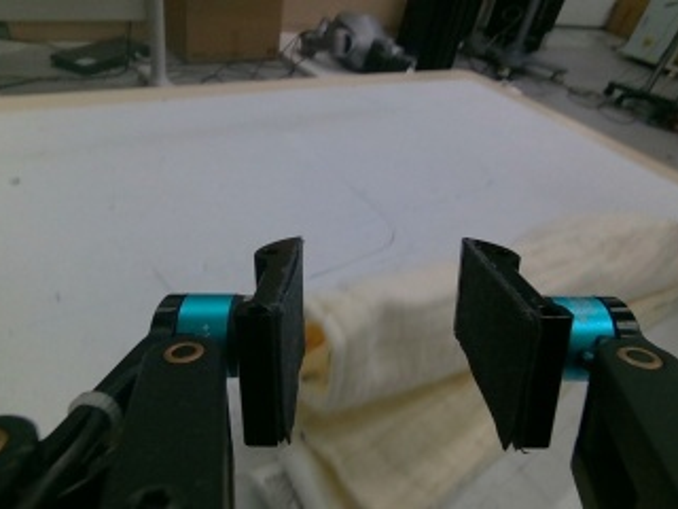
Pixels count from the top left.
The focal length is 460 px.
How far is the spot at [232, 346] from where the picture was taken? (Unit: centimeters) about 7.7 cm
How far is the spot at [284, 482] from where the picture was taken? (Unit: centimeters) about 16.0 cm
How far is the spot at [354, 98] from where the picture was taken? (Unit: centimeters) about 45.7 cm
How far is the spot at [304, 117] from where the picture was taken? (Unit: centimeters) about 39.9 cm
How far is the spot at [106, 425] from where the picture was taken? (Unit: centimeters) about 6.0 cm
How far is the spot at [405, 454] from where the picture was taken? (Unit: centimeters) about 17.1 cm
